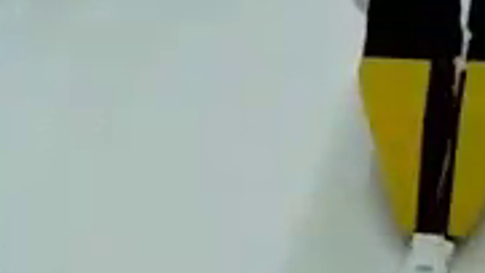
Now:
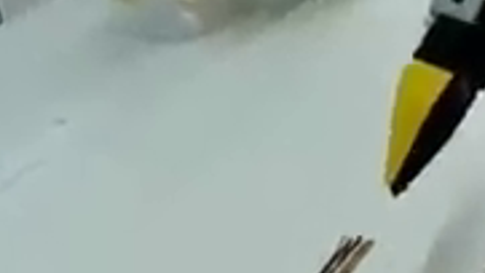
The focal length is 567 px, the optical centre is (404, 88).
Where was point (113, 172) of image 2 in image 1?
[56, 72]
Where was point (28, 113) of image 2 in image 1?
out of view
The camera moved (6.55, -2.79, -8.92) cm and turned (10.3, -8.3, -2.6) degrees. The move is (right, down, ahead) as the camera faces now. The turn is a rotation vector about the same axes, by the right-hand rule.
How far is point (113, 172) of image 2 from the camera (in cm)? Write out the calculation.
In image 1: (56, 72)
Lens distortion: too large to triangulate
Depth by eye ≈ 36.0 cm
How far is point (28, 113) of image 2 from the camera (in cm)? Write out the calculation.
In image 1: out of view, so can't triangulate
Depth by eye ≈ 47.1 cm
